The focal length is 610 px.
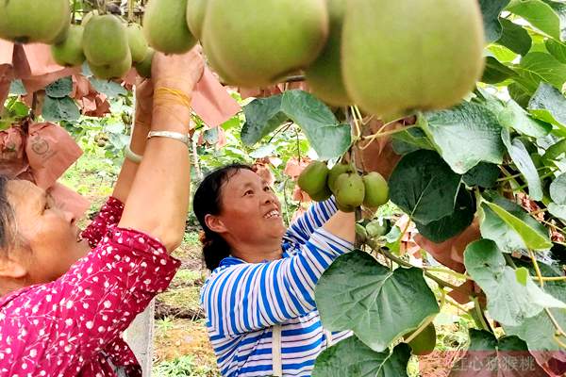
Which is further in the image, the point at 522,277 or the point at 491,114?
the point at 491,114

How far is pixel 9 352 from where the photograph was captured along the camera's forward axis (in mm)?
1066

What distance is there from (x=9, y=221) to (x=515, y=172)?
3.34 ft

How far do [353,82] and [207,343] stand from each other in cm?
448

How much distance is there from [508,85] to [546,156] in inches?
7.2

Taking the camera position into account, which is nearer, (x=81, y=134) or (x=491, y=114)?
(x=491, y=114)

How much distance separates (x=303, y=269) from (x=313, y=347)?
1.51ft

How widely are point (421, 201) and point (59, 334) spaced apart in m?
0.67

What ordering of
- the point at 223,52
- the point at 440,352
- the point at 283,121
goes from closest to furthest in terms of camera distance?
the point at 223,52 → the point at 283,121 → the point at 440,352

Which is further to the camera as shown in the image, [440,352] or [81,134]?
[81,134]

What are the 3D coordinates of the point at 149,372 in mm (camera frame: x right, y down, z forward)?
(-726, 1002, 3311)

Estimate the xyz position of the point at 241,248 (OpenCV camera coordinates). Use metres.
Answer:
(-0.13, 0.19, 1.89)

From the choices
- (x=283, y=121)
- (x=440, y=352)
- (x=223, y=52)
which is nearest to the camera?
(x=223, y=52)

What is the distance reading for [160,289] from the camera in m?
1.20

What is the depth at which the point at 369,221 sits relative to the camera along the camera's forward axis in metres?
1.26

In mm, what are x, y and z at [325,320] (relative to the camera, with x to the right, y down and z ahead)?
(59, 182, 835)

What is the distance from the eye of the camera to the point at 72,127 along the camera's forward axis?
13.0 feet

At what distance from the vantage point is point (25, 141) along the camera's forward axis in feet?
6.21

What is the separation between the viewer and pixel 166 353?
444 centimetres

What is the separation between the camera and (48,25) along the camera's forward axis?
0.50 metres

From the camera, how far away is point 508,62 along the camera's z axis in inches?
43.4

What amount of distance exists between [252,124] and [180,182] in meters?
0.22

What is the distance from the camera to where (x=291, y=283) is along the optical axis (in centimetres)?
133
